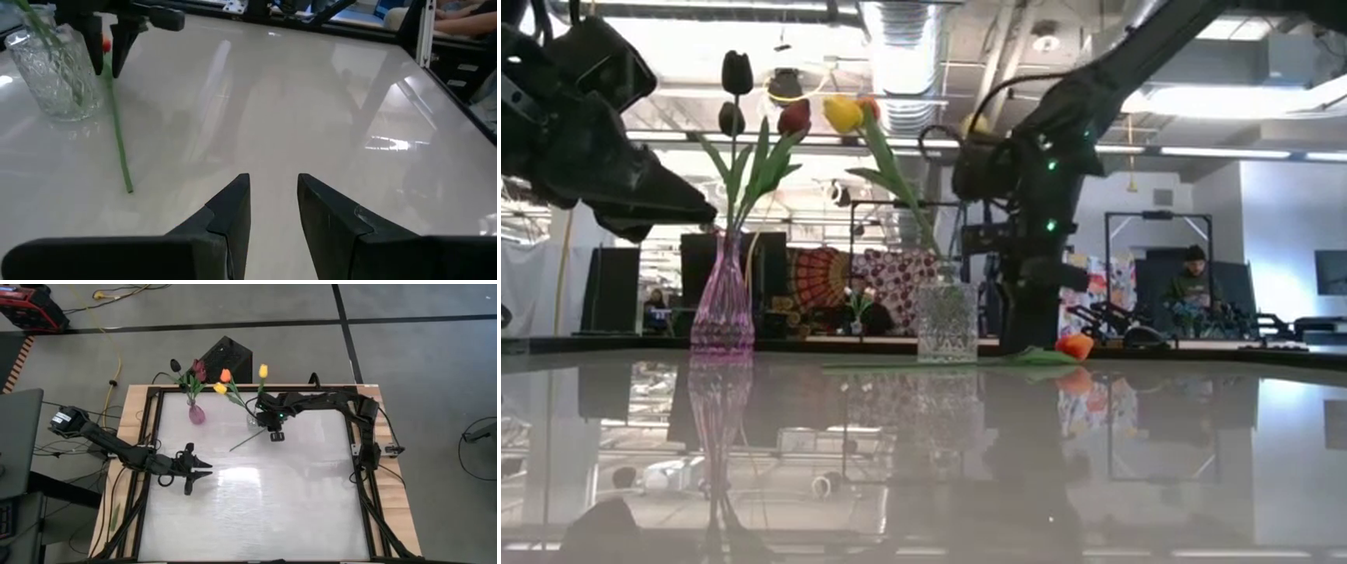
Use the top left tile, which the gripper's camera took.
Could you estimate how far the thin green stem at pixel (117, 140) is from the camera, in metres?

0.276 metres

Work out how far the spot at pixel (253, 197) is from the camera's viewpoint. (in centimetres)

24.1 centimetres

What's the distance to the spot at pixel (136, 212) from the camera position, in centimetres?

21.4 centimetres

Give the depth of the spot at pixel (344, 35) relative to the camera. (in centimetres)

62.5 centimetres

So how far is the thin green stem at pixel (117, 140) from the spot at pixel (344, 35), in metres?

0.580 metres

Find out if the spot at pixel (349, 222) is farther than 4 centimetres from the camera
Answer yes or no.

yes

